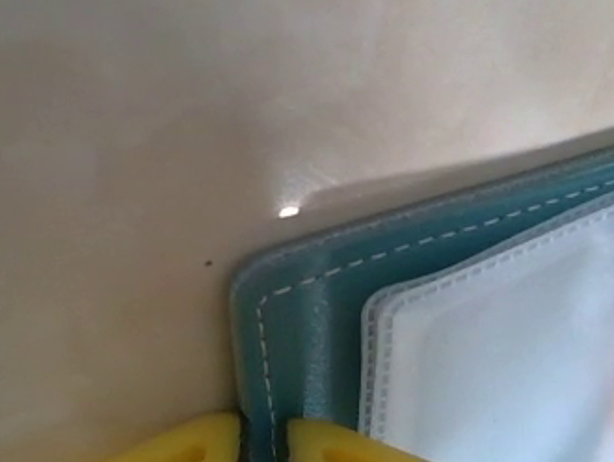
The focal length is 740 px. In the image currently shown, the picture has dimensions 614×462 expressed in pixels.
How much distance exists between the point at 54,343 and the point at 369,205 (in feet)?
0.121

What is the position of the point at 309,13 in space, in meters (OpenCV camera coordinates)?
(0.000, -0.020, 0.067)

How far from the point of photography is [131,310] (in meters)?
0.076

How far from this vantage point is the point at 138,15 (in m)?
0.060

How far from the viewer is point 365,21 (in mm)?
70

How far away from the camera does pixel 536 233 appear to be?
8.6 centimetres

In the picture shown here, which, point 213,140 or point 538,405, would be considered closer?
point 213,140

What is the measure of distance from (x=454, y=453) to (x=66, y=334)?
0.054 m

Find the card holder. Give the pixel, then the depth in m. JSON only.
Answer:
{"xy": [311, 291], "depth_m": 0.081}

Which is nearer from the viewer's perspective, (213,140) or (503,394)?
(213,140)

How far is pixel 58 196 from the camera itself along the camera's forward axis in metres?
0.066

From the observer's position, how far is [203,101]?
67 millimetres

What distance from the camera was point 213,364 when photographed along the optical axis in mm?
86

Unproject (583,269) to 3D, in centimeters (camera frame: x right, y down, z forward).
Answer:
(3.3, 0.4, 9.1)

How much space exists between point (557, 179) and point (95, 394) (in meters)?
0.059

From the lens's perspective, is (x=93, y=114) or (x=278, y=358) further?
(x=278, y=358)

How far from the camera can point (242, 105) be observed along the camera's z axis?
0.226 feet
